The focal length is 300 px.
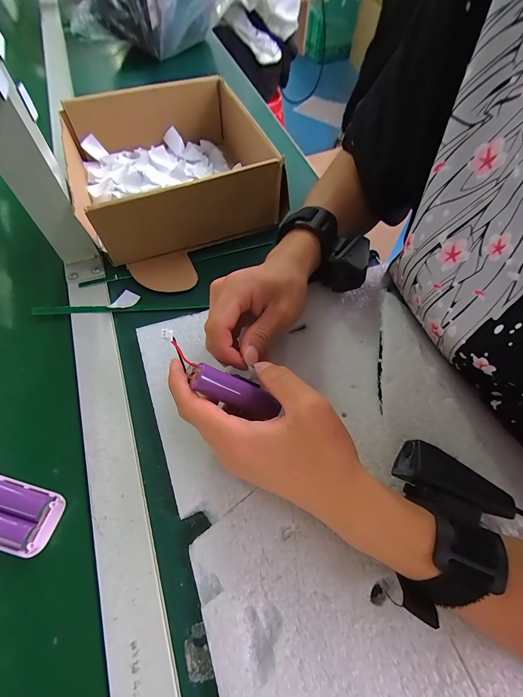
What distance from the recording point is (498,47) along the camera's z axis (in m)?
0.186

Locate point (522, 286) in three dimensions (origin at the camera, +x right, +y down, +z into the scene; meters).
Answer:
(0.163, -0.035, 0.196)

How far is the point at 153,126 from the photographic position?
444 mm

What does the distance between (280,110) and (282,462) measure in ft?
4.831

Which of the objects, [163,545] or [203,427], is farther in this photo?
[163,545]

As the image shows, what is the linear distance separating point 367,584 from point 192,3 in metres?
0.799

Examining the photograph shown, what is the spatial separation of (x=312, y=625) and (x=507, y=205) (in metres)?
0.290

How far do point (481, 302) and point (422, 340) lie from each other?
6.4 centimetres

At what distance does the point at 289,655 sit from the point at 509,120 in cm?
34.3

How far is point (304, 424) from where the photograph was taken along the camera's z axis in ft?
0.548

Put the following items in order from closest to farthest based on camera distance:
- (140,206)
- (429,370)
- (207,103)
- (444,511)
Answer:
(444,511)
(429,370)
(140,206)
(207,103)

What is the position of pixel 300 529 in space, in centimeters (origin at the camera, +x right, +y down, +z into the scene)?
(2.9, 13.5, 20.3)

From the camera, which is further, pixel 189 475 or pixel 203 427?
pixel 189 475

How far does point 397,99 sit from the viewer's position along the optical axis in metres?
0.253

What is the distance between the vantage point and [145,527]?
207mm

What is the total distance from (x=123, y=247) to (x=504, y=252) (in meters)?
0.326

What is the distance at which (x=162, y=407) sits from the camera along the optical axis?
24.7cm

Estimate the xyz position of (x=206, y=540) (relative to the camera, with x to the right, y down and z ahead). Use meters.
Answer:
(-0.039, 0.139, 0.194)

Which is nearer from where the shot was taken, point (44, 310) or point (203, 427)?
point (203, 427)

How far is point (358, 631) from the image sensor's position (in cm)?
16.9

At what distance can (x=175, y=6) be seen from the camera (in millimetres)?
530

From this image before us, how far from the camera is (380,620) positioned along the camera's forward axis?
6.82 inches

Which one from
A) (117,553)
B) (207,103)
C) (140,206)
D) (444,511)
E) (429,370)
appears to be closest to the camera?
(444,511)
